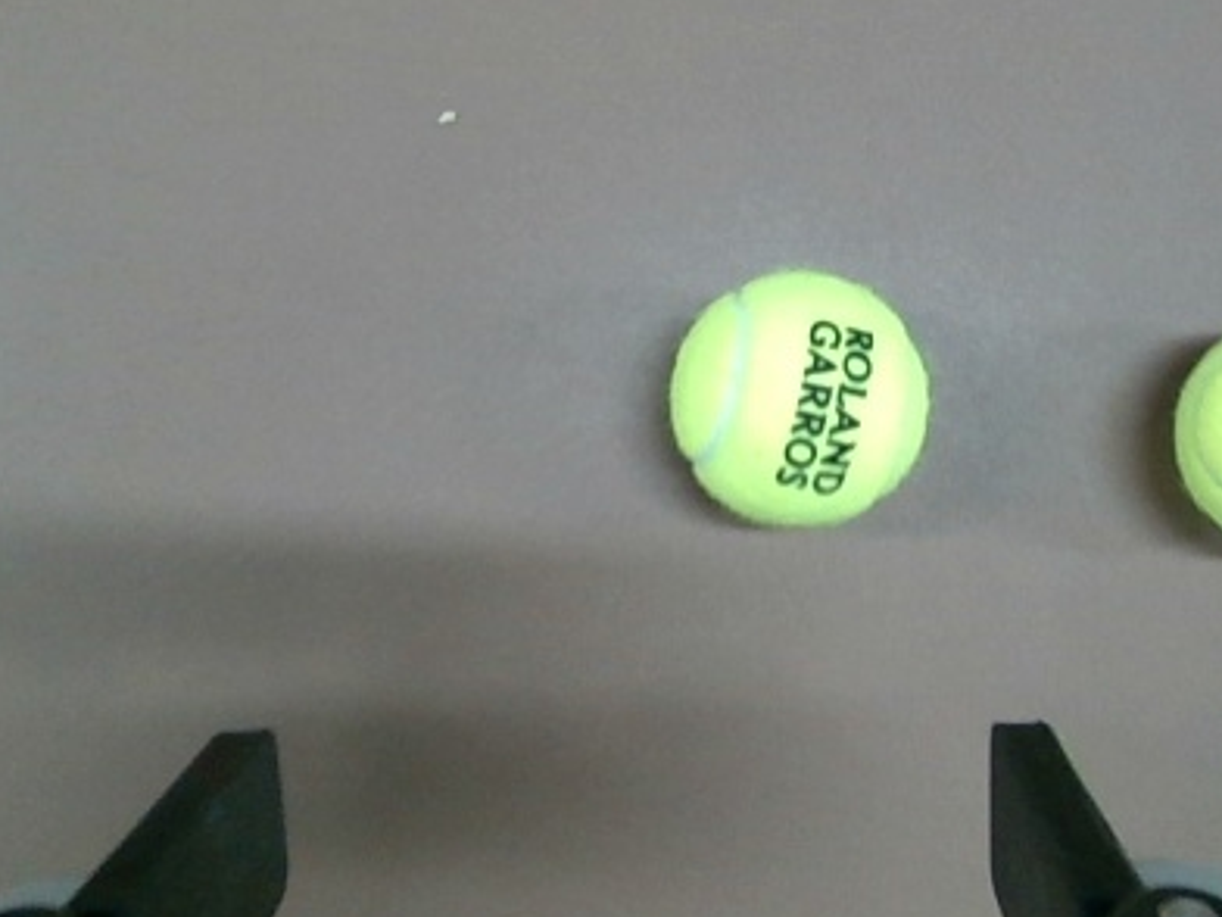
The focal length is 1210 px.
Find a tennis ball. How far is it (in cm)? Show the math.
Location: (796, 388)
Edges: (742, 287), (855, 513)
Apparent size = sqrt((855 - 742)**2 + (513 - 287)**2) = 253 px
Actual size ~ 6.5 cm
Depth = focal length * actual size / apparent size = 1210 * 6.5 / 253 = 31.1 cm
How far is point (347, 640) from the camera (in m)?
0.338
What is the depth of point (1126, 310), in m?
0.367
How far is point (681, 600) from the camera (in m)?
0.347
